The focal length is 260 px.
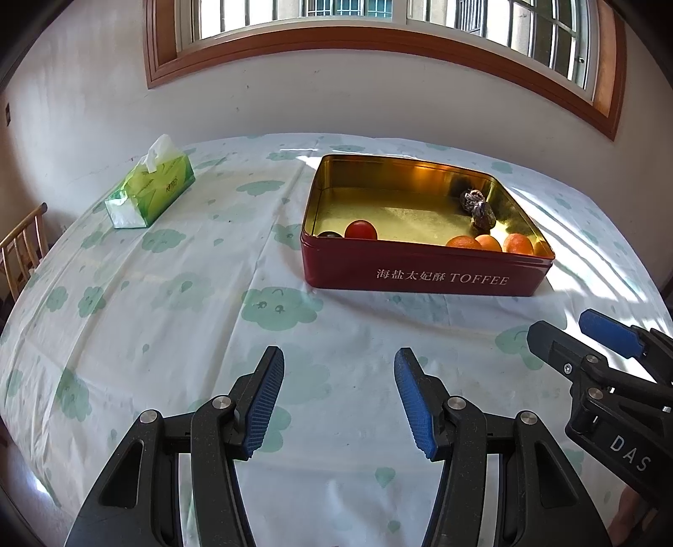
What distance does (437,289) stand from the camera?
0.684 feet

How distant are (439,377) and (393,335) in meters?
0.047

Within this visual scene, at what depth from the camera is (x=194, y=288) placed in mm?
211

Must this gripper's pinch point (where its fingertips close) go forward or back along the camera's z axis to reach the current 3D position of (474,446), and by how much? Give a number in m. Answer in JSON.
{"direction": "back", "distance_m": 0.077}

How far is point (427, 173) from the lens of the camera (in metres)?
0.306

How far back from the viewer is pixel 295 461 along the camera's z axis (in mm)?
125

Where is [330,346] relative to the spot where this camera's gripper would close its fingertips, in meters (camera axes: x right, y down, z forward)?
(-0.005, 0.009, 0.048)

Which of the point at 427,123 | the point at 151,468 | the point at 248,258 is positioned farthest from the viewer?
the point at 427,123

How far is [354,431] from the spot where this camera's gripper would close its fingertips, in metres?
0.056

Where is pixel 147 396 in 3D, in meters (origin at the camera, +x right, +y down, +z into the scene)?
(-0.142, 0.083, 0.140)

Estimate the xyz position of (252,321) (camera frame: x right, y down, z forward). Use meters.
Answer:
(-0.066, 0.029, 0.190)

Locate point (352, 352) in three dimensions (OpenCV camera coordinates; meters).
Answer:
(0.010, 0.047, 0.176)

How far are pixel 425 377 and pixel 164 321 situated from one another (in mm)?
207

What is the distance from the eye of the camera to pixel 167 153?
0.287 meters

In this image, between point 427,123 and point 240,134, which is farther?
point 240,134

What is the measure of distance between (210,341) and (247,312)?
0.038 m

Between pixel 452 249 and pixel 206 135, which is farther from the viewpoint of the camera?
pixel 206 135

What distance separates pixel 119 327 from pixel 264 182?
0.893 ft

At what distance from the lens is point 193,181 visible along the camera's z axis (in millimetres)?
363

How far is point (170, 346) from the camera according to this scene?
0.561 feet

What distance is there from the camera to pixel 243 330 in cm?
18.5

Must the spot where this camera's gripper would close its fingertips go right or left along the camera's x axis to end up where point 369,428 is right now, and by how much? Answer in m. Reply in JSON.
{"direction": "right", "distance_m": 0.020}

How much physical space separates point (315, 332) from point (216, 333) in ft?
0.255

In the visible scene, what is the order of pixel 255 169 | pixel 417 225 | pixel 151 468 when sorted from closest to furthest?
pixel 151 468 → pixel 417 225 → pixel 255 169

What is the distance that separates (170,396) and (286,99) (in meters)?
0.702

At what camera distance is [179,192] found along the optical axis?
1.081 ft
